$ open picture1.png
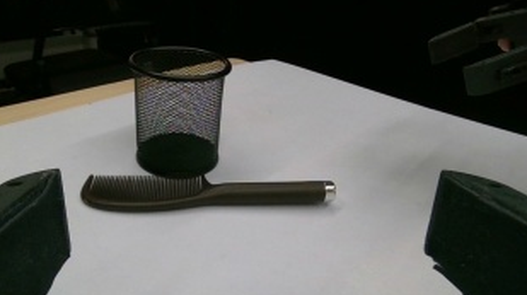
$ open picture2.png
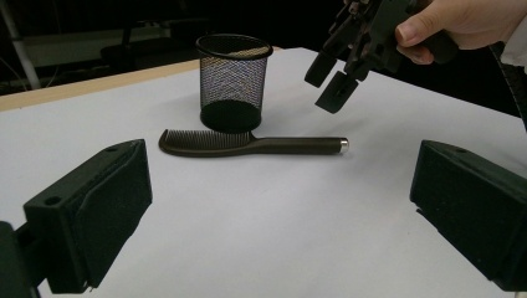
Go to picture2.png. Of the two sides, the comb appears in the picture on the left.
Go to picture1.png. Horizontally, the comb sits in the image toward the left.
